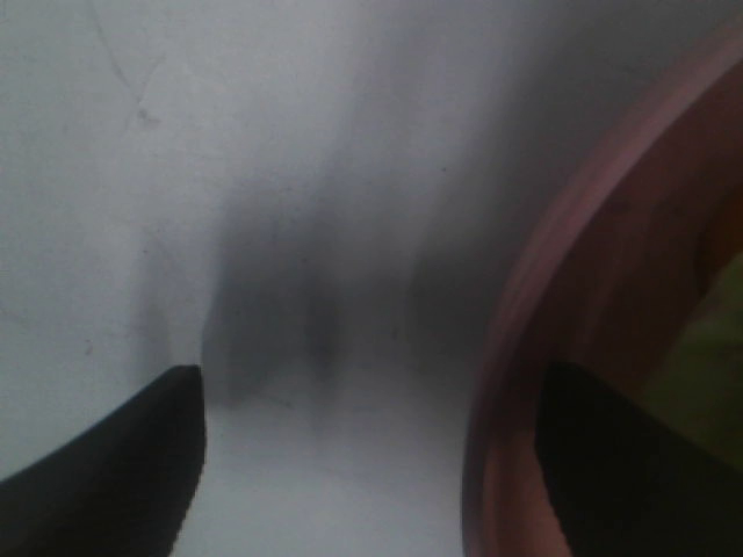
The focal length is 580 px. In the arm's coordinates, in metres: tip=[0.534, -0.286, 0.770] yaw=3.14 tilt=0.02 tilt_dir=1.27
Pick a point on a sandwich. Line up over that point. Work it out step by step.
Sandwich: pixel (709, 373)
Where the gripper would land: (371, 373)
Error right in the picture ≈ 0.060 m
Error up in the picture ≈ 0.016 m
Picture right, in the arm's axes = (cos(yaw), sin(yaw)) = (cos(3.14), sin(3.14)) = (-1.000, 0.002)
Picture up, in the arm's axes = (-sin(yaw), cos(yaw)) = (-0.002, -1.000)
Move = error right × picture right + error up × picture up = 0.060 × (-1.000, 0.002) + 0.016 × (-0.002, -1.000) = (-0.060, -0.016) m
New position = tip + move = (0.534, -0.286) + (-0.060, -0.016) = (0.474, -0.302) m
Distance to move = √((-0.060)² + (-0.016)²) = 0.062 m
Lined up before moving (within 0.02 m)? 0.062 ≥ 0.02, so no
